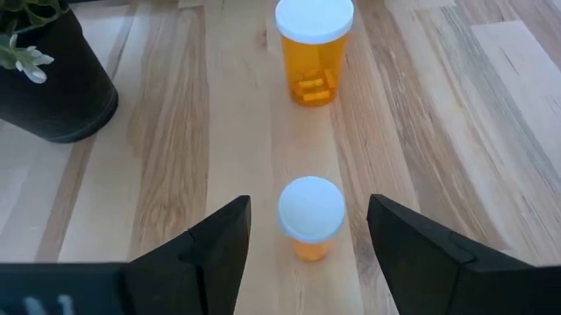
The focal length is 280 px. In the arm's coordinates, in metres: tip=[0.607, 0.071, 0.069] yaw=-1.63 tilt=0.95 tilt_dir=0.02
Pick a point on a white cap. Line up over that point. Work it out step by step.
White cap: at (310, 218)
Where the gripper would land: (312, 209)
Offset right in the picture: about -0.001 m
Offset up in the picture: about -0.003 m
Picture right, in the arm's axes = (cos(yaw), sin(yaw)) = (cos(-1.63), sin(-1.63)) = (-0.059, -0.998)
Picture up, in the arm's axes = (-sin(yaw), cos(yaw)) = (0.998, -0.059)
Move = offset right * picture right + offset up * picture up = -0.001 * (-0.059, -0.998) + (-0.003) * (0.998, -0.059) = (-0.003, 0.001) m
Goal = tip + move = (0.607, 0.071) + (-0.003, 0.001) = (0.604, 0.072) m
Distance to move = sqrt((-0.003)^2 + 0.001^2) = 0.003 m
Lined up before the move (within 0.02 m)? 0.003 < 0.02, so yes
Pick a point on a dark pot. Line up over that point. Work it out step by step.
Dark pot: at (53, 79)
Where the gripper would land: (312, 209)
Offset right in the picture: about -0.150 m
Offset up in the picture: about 0.087 m
Picture right, in the arm's axes = (cos(yaw), sin(yaw)) = (cos(-1.63), sin(-1.63)) = (-0.059, -0.998)
Picture up, in the arm's axes = (-sin(yaw), cos(yaw)) = (0.998, -0.059)
Move = offset right * picture right + offset up * picture up = -0.150 * (-0.059, -0.998) + 0.087 * (0.998, -0.059) = (0.096, 0.145) m
Goal = tip + move = (0.607, 0.071) + (0.096, 0.145) = (0.703, 0.216) m
Distance to move = sqrt(0.096^2 + 0.145^2) = 0.174 m
Lined up before the move (within 0.02 m)? 0.174 >= 0.02, so no
